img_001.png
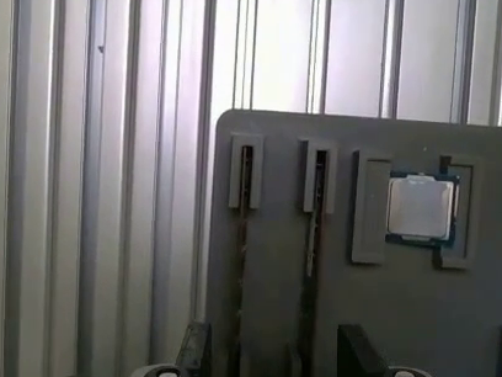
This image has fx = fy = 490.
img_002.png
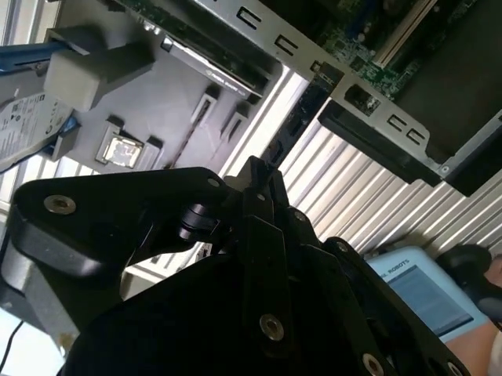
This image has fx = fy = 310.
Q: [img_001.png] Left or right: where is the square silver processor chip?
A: Right.
